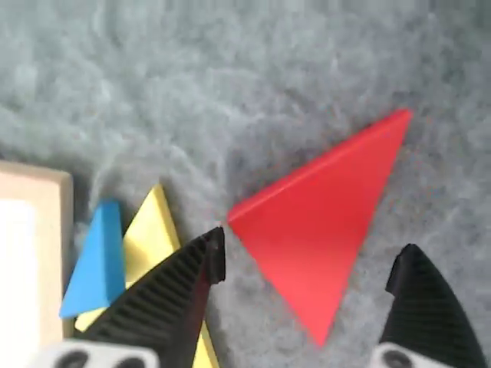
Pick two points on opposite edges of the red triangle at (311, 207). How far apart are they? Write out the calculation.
Physical size ~ 3.8 cm
Edge pixels: (263, 189), (367, 229)
Apparent size = sqrt((367 - 263)**2 + (229 - 189)**2) = 111 px
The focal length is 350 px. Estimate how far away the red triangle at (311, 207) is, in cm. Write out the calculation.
Distance from the camera = focal length * physical size / apparent size = 350 * 3.8 / 111 = 12.0 cm
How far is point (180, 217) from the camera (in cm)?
13.0
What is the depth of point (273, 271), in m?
0.125
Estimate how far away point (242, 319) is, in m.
0.146
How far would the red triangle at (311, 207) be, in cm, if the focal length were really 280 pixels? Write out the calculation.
Distance from the camera = focal length * physical size / apparent size = 280 * 3.8 / 111 = 9.6 cm
